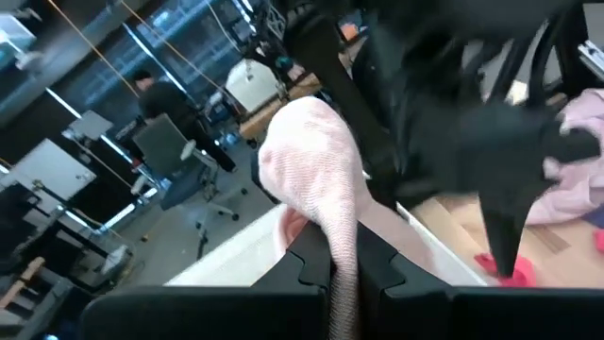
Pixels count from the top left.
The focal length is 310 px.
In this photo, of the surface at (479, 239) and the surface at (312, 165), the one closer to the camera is the surface at (312, 165).
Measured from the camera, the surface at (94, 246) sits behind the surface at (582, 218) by 3.318 m.
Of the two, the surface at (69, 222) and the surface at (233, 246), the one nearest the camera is the surface at (233, 246).
